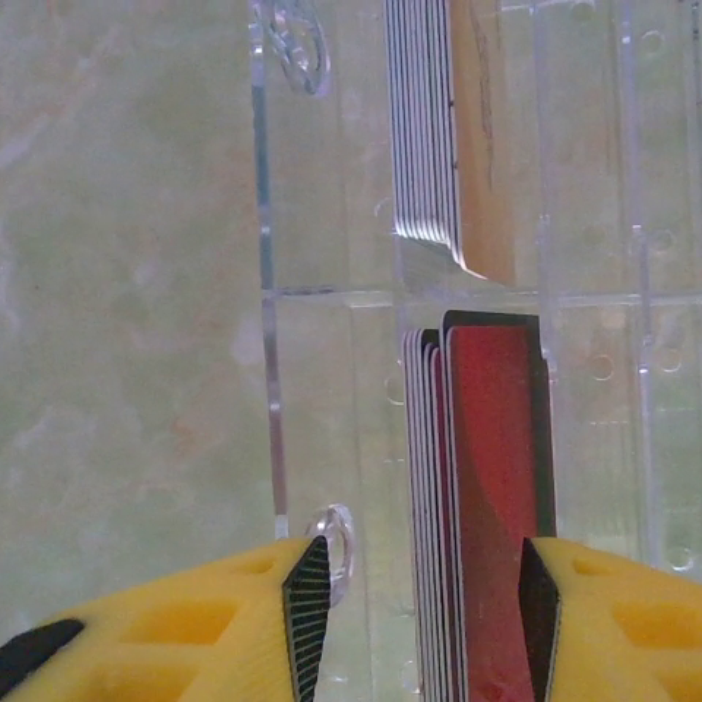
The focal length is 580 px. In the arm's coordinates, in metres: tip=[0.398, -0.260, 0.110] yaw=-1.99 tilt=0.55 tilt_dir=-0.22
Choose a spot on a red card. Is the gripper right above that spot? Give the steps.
Red card: pixel (492, 484)
Where the gripper would land: (422, 530)
Offset right in the image ≈ 0.012 m
Offset up in the image ≈ 0.008 m
Image right, in the arm's axes = (cos(yaw), sin(yaw)) = (cos(-1.99), sin(-1.99)) = (-0.407, -0.913)
Image up, in the arm's axes = (-sin(yaw), cos(yaw)) = (0.913, -0.407)
Move = offset right × image right + offset up × image up = 0.012 × (-0.407, -0.913) + 0.008 × (0.913, -0.407) = (0.002, -0.014) m
New position = tip + move = (0.398, -0.260) + (0.002, -0.014) = (0.400, -0.274) m
Distance to move = √(0.002² + (-0.014)²) = 0.014 m
Lined up (within 0.02 m)? 0.014 < 0.02, so yes
